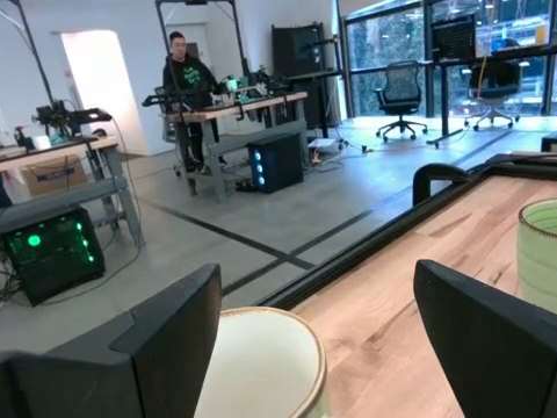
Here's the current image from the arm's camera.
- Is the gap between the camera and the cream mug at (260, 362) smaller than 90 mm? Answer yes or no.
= no
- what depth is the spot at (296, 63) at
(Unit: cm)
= 501
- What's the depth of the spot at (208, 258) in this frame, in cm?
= 257
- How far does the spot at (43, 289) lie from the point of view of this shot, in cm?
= 234
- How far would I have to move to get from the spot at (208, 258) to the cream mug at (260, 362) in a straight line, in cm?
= 244
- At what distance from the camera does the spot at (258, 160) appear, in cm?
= 363
